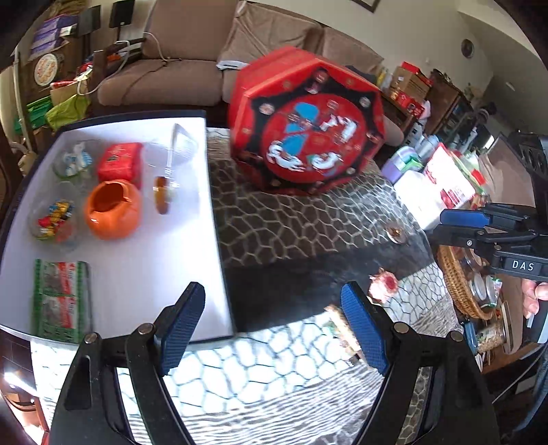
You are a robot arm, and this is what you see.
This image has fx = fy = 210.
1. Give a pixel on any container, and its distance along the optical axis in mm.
(x=113, y=214), 204 mm
